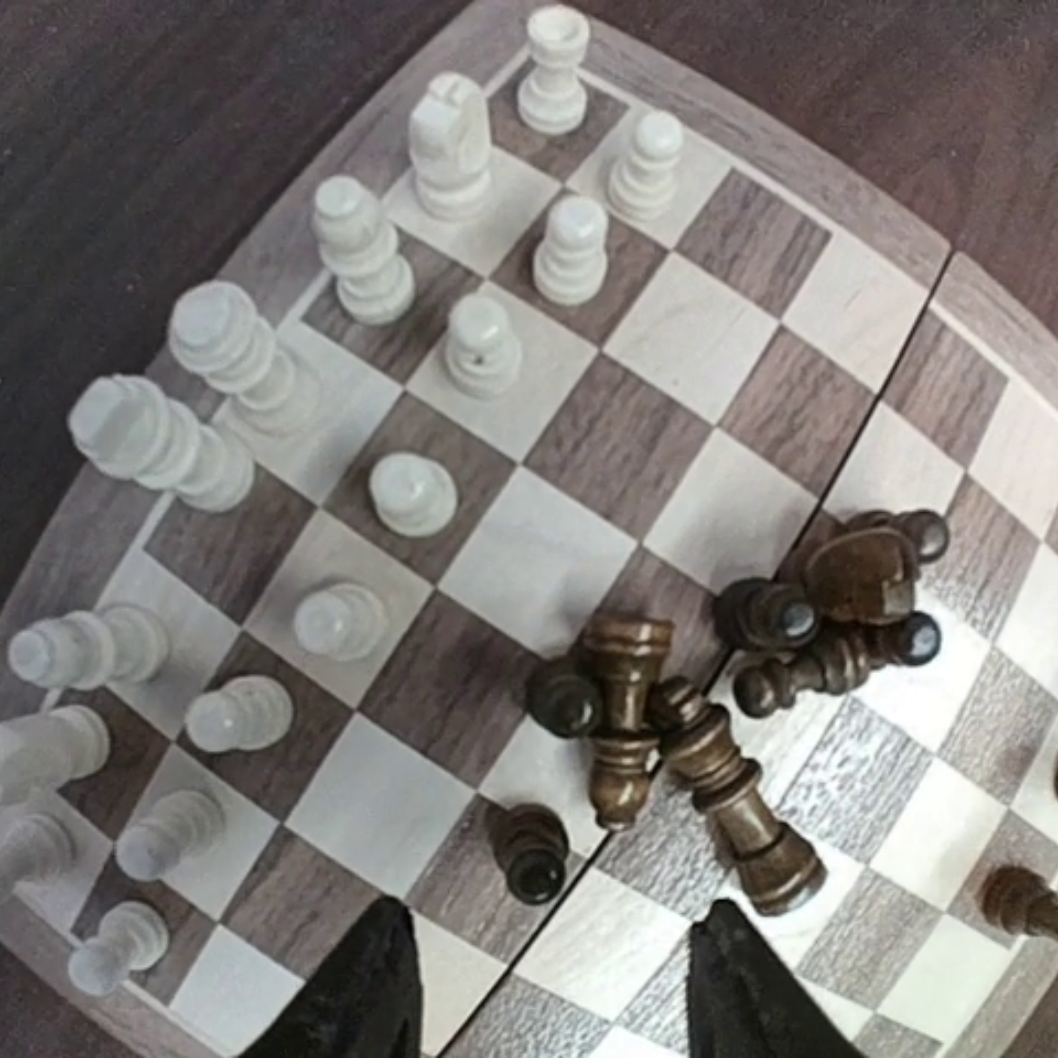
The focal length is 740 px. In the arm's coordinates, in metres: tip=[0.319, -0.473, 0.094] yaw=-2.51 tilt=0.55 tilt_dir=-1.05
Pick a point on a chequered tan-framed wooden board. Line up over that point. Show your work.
Chequered tan-framed wooden board: at (783, 364)
Going straight down, the gripper lands at: (544, 872)
Offset right in the picture: about 0.054 m
Offset up in the picture: about 0.101 m
Picture right, in the arm's axes = (cos(yaw), sin(yaw)) = (cos(-2.51), sin(-2.51)) = (-0.807, -0.590)
Picture up, in the arm's axes = (-sin(yaw), cos(yaw)) = (0.590, -0.807)
Move = offset right * picture right + offset up * picture up = 0.054 * (-0.807, -0.590) + 0.101 * (0.590, -0.807) = (0.016, -0.113) m
Target = tip + move = (0.319, -0.473) + (0.016, -0.113) = (0.335, -0.586) m
Distance to move = sqrt(0.016^2 + (-0.113)^2) = 0.114 m
Lined up before the move (within 0.02 m)? 0.114 >= 0.02, so no
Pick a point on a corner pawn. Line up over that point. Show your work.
Corner pawn: at (567, 263)
Going straight down, the gripper lands at: (544, 872)
Offset right in the picture: about 0.005 m
Offset up in the picture: about 0.117 m
Picture right, in the arm's axes = (cos(yaw), sin(yaw)) = (cos(-2.51), sin(-2.51)) = (-0.807, -0.590)
Picture up, in the arm's axes = (-sin(yaw), cos(yaw)) = (0.590, -0.807)
Move = offset right * picture right + offset up * picture up = 0.005 * (-0.807, -0.590) + 0.117 * (0.590, -0.807) = (0.065, -0.097) m
Target = tip + move = (0.319, -0.473) + (0.065, -0.097) = (0.384, -0.570) m
Distance to move = sqrt(0.065^2 + (-0.097)^2) = 0.117 m
Lined up before the move (within 0.02 m)? 0.117 >= 0.02, so no
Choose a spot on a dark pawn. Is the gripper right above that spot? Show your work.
Dark pawn: at (759, 616)
Going straight down, the gripper lands at: (544, 872)
Offset right in the picture: about 0.039 m
Offset up in the picture: about 0.045 m
Picture right, in the arm's axes = (cos(yaw), sin(yaw)) = (cos(-2.51), sin(-2.51)) = (-0.807, -0.590)
Picture up, in the arm's axes = (-sin(yaw), cos(yaw)) = (0.590, -0.807)
Move = offset right * picture right + offset up * picture up = 0.039 * (-0.807, -0.590) + 0.045 * (0.590, -0.807) = (-0.005, -0.059) m
Target = tip + move = (0.319, -0.473) + (-0.005, -0.059) = (0.314, -0.532) m
Distance to move = sqrt((-0.005)^2 + (-0.059)^2) = 0.059 m
Lined up (within 0.02 m)? 0.059 >= 0.02, so no
